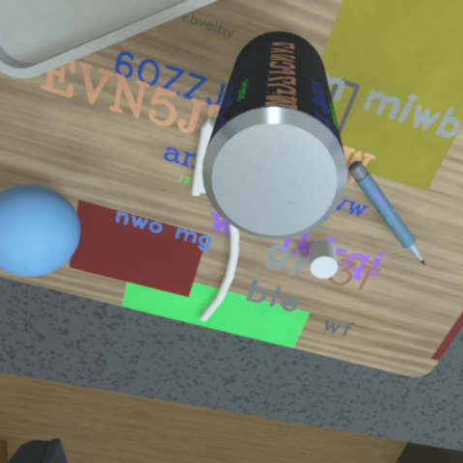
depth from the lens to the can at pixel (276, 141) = 178 millimeters
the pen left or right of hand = right
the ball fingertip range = 237 millimeters
